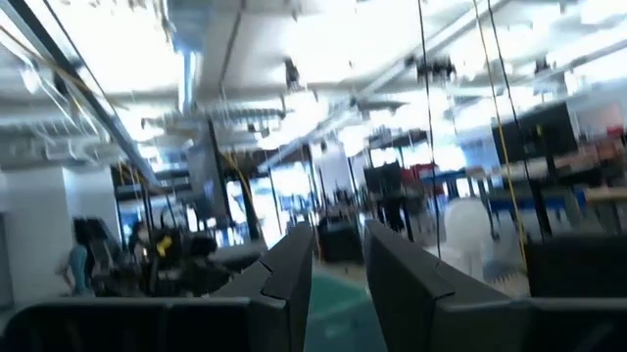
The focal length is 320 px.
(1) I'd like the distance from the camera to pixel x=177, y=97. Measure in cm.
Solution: ~377.6 centimeters
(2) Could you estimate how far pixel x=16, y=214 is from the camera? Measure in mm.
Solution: ~4479 millimeters
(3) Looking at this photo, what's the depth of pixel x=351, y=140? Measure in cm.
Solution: ~513.6 centimeters
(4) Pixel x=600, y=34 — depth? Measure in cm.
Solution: ~368.5 centimeters
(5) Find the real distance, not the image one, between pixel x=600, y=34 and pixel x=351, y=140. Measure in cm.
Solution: ~326.3 centimeters
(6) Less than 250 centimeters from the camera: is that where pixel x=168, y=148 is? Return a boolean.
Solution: false
